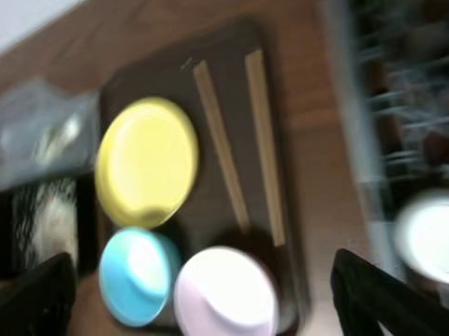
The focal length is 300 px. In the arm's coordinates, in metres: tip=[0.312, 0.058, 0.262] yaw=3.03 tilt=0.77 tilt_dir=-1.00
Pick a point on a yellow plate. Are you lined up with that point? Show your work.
Yellow plate: pixel (146, 161)
Where the gripper would land if lowered vertically: (329, 229)
Error right in the image ≈ -0.251 m
Error up in the image ≈ 0.094 m
Image right, in the arm's axes = (cos(yaw), sin(yaw)) = (cos(3.03), sin(3.03)) = (-0.994, 0.111)
Image up, in the arm's axes = (-sin(yaw), cos(yaw)) = (-0.111, -0.994)
Move = error right × image right + error up × image up = -0.251 × (-0.994, 0.111) + 0.094 × (-0.111, -0.994) = (0.239, -0.121) m
Target = tip + move = (0.312, 0.058) + (0.239, -0.121) = (0.551, -0.063) m
Length of the move = √(0.239² + (-0.121)²) = 0.268 m
Lined up (within 0.02 m)? 0.268 ≥ 0.02, so no
